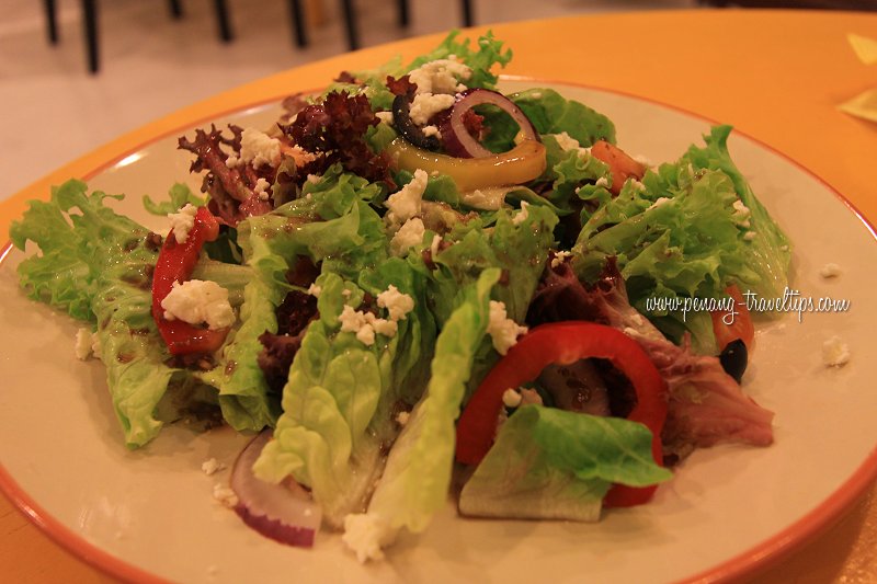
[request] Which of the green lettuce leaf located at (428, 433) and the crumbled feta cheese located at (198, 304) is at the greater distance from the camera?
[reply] the crumbled feta cheese
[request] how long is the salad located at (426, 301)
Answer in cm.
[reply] approximately 24.1 cm
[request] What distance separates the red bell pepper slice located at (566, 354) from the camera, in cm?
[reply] approximately 34.9 cm
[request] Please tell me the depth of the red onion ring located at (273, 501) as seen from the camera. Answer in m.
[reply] approximately 0.343 m
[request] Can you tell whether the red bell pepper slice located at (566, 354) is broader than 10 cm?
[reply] no
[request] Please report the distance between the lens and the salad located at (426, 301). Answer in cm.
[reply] approximately 38.1 cm
